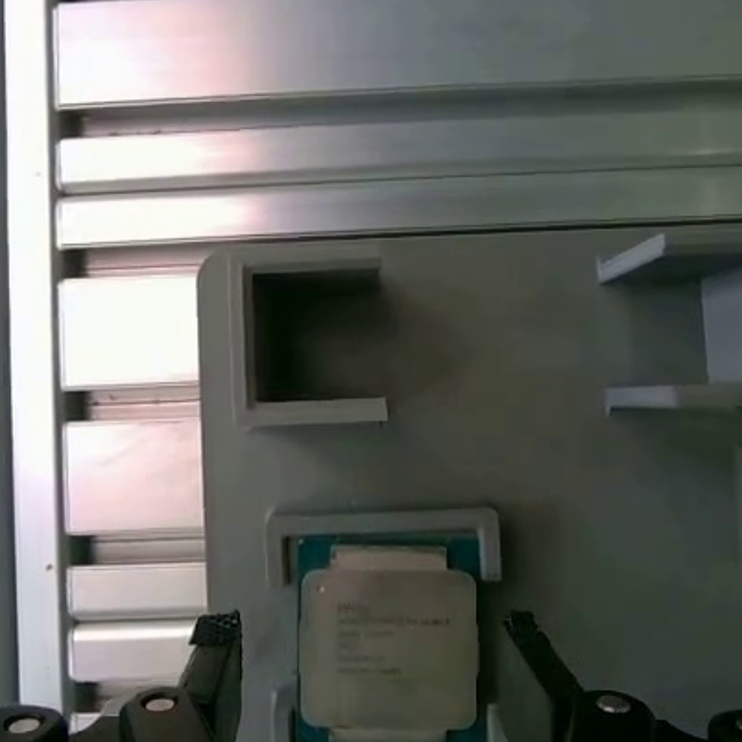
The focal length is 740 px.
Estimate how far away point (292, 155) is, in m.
0.206
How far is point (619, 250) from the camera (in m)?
0.196
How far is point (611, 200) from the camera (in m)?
0.203
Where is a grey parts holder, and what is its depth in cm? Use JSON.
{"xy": [731, 301], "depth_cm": 18.0}
